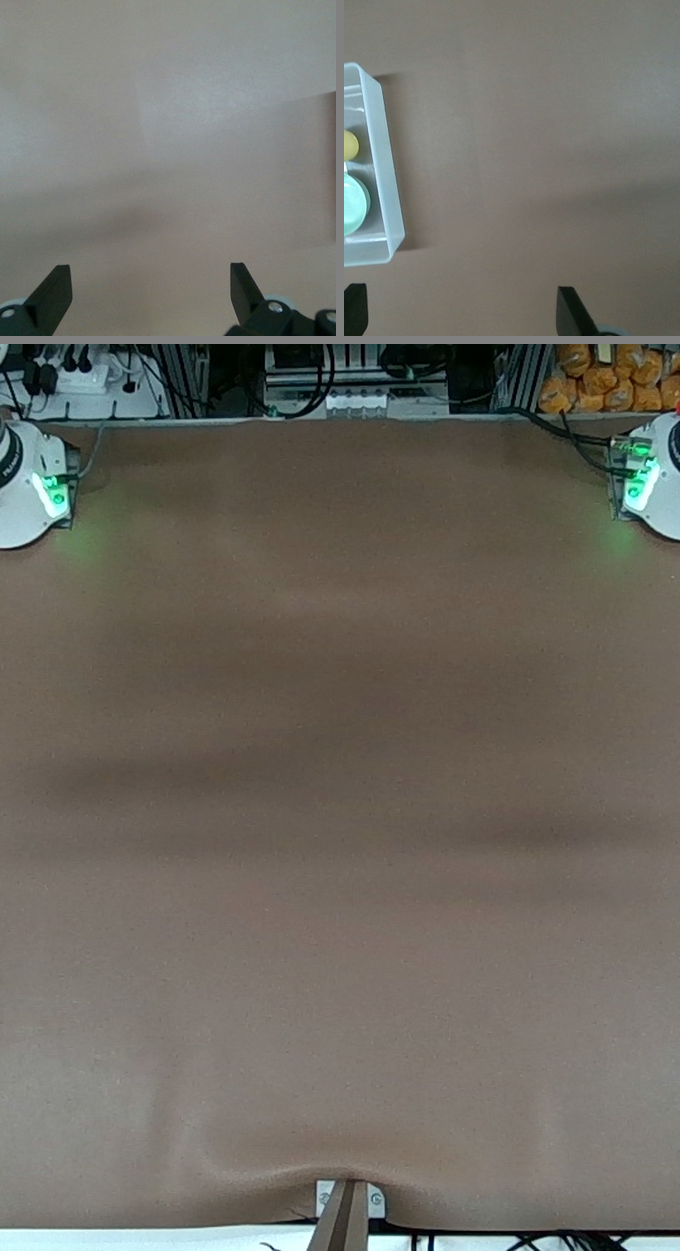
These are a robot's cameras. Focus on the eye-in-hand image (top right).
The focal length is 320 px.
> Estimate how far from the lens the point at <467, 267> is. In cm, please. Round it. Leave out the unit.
61
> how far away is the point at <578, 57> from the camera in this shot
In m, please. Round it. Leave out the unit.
0.58
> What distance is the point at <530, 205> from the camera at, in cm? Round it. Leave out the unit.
60
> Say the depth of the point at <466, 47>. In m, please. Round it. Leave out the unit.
0.58
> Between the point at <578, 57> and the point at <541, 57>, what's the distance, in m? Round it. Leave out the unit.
0.07
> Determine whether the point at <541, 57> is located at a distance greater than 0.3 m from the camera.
yes
